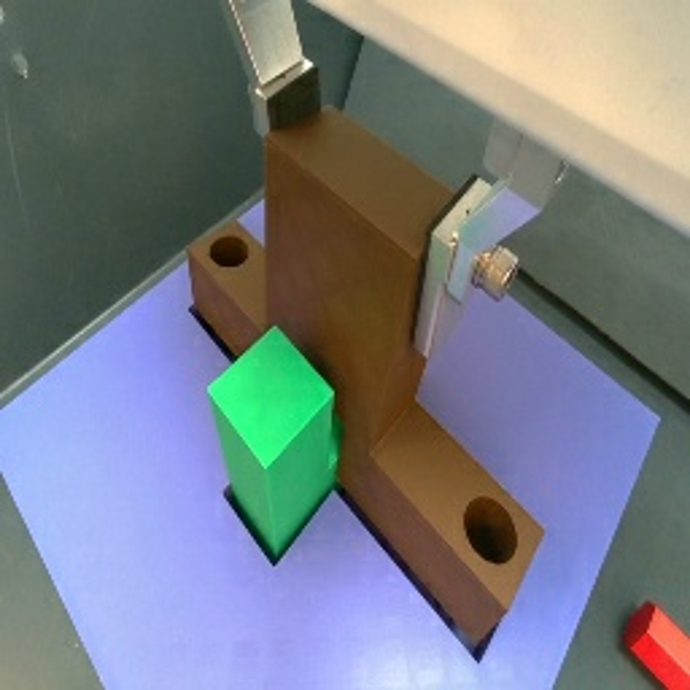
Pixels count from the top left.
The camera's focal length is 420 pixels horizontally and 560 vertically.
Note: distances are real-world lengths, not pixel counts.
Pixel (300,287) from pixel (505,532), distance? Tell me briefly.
Straight-line distance, pixel (300,287) to pixel (505,532): 103 millimeters.
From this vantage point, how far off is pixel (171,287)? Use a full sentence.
Pixel (171,287) has a depth from the camera of 231 millimeters.
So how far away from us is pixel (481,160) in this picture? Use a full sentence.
By my estimate, pixel (481,160) is 326 millimeters from the camera.
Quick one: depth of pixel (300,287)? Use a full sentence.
From where the picture was taken, pixel (300,287) is about 150 millimeters away.
